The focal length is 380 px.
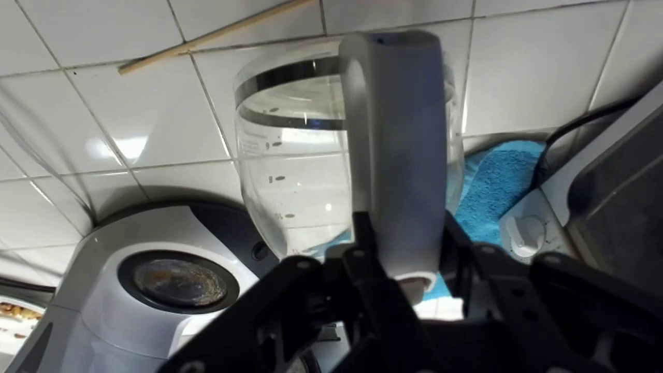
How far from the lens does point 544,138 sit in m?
0.358

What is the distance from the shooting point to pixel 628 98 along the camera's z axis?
0.327m

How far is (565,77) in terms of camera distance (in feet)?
1.033

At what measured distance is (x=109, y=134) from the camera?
0.367 meters

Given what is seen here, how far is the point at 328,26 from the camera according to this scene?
289 mm

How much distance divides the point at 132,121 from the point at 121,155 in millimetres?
50

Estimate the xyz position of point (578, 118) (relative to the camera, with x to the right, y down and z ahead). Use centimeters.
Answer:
(22.0, -6.3, 34.2)

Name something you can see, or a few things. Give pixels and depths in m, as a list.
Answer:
- handle [409, 140]: 0.134 m

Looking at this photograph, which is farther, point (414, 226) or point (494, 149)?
point (494, 149)

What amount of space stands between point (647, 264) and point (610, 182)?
0.071 metres

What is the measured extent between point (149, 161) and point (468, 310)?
35.8 cm

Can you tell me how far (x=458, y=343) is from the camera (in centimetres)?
8.9

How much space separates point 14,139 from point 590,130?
54.7cm

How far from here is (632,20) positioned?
28.1cm

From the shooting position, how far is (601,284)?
0.108 metres

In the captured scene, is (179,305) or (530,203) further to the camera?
(179,305)

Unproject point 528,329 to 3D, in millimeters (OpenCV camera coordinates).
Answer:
(43, 31, 84)

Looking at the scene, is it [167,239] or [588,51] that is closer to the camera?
[588,51]
